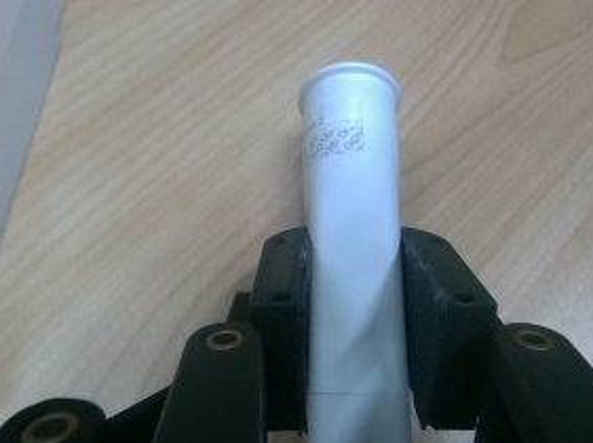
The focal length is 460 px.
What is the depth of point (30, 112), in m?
0.14
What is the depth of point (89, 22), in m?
0.16
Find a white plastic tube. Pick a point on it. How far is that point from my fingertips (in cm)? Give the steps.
Where the fingertips would meet: pixel (349, 283), depth: about 11.4 cm
White plastic tube: pixel (357, 391), depth: about 8.2 cm
Forward = object depth - fingertip depth = 8.2 - 11.4 = -3.2 cm
Right of the fingertips: about -0.1 cm
Down from the fingertips: about 1.7 cm
Distance = sqrt(forward^2 + right^2 + down^2) = sqrt((-3.2)^2 + (-0.1)^2 + 1.7^2) = 3.6 cm
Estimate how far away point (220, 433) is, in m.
0.06
